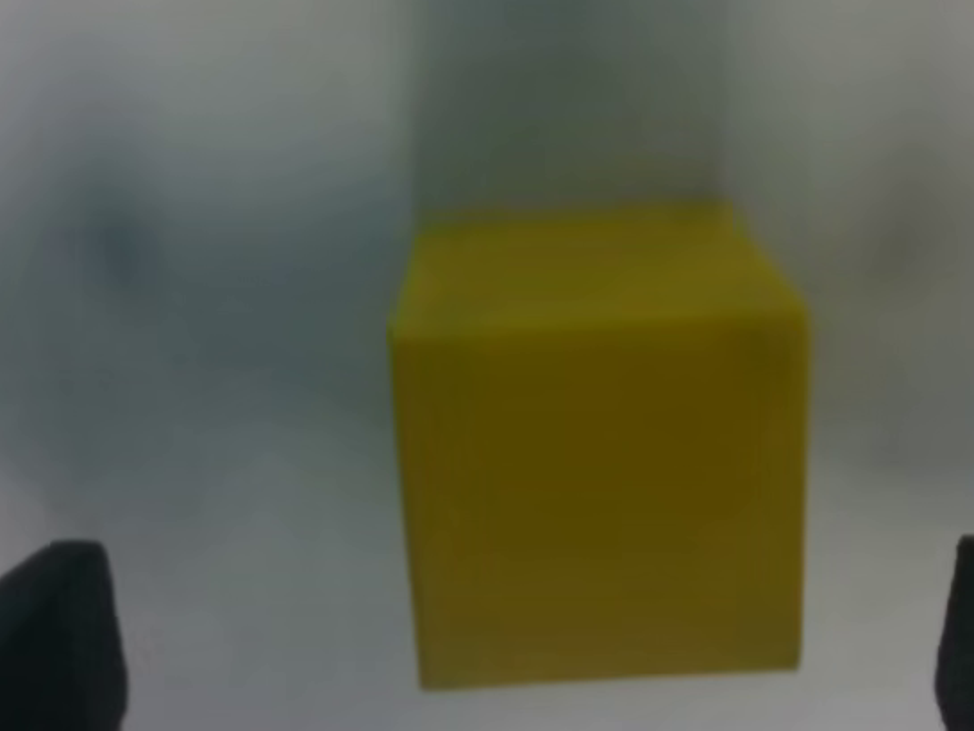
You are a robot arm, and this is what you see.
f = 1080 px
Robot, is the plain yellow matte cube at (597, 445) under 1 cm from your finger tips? no
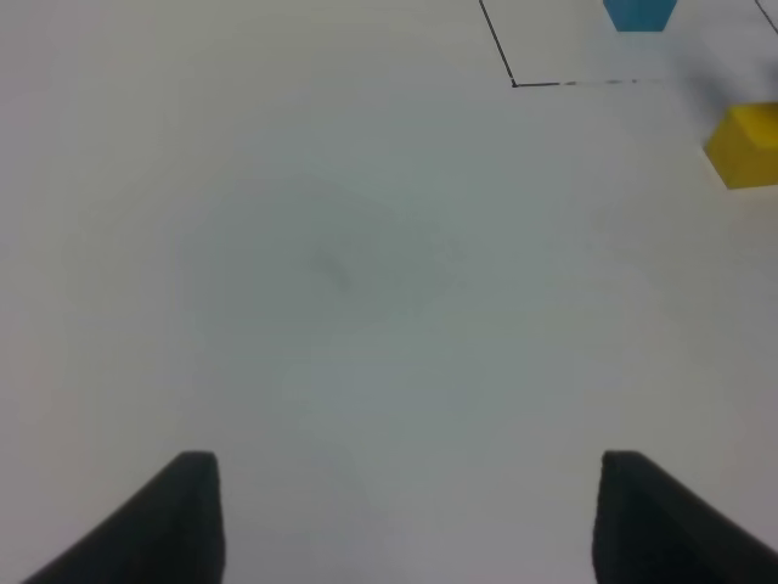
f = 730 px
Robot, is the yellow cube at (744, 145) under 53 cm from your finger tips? yes
